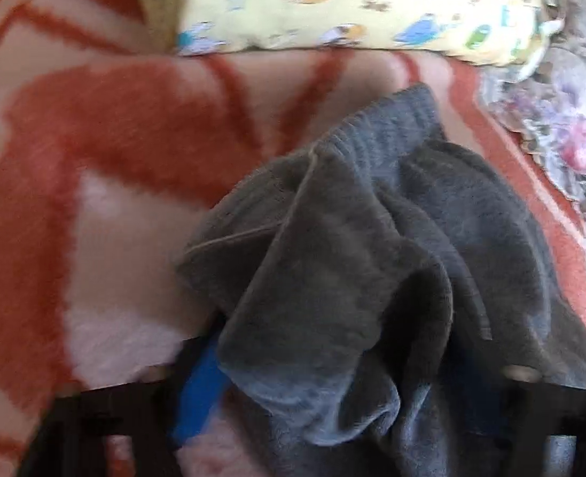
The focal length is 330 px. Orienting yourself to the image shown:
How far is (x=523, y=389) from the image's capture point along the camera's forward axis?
2.32 inches

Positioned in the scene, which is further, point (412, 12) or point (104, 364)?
point (412, 12)

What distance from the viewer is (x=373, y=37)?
0.167 metres

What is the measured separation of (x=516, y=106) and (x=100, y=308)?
0.370 metres

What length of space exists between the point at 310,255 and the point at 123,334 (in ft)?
0.244

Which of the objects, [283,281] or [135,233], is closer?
[283,281]

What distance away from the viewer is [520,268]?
0.117 meters

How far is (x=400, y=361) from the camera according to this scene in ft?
0.302

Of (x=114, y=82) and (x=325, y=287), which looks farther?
(x=114, y=82)

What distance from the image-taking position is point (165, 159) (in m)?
0.128

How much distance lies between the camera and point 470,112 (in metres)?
0.226

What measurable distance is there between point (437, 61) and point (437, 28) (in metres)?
0.038

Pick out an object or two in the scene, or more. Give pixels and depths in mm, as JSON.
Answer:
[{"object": "floral cloth", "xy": [576, 129], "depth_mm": 242}]

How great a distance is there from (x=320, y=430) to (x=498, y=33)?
0.297 m

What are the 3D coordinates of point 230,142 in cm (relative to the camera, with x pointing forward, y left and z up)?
(14.2, 2.9, 4.2)

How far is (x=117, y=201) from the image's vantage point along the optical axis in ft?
0.380

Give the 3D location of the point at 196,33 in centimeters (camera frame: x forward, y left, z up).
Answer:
(12.1, 4.6, 8.8)

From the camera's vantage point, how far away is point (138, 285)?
11.1 cm
